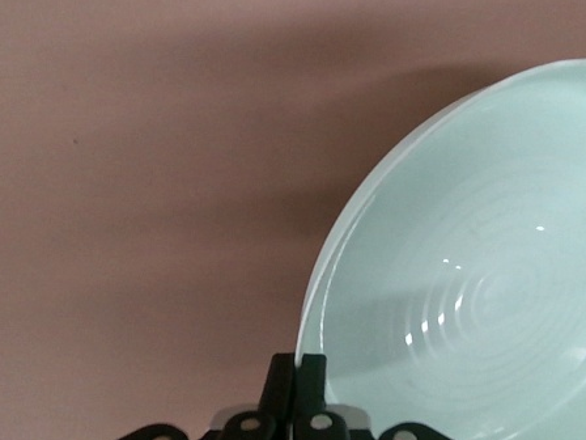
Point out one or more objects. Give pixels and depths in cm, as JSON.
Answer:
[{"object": "green plate", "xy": [521, 276], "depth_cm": 16.1}]

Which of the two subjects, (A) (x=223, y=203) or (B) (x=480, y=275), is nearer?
(B) (x=480, y=275)

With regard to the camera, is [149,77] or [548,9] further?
[149,77]

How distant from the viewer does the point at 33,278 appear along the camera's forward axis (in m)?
0.339

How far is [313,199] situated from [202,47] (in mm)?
104

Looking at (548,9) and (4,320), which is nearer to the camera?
(548,9)

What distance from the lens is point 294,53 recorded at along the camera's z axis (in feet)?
0.852

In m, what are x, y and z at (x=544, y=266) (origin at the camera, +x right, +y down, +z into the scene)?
(0.082, 0.015, 0.161)

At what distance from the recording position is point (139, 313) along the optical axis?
347 mm

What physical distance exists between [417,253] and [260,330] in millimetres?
215

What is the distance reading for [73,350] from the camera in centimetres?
36.6

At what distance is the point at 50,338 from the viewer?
0.362 m

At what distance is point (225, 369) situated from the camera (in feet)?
1.198

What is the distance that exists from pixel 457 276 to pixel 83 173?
0.755 feet

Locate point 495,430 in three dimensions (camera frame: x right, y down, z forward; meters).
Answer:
(0.074, 0.076, 0.183)

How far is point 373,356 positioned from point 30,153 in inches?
9.29

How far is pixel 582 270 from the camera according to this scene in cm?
16.5

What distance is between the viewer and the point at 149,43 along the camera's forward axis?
263mm
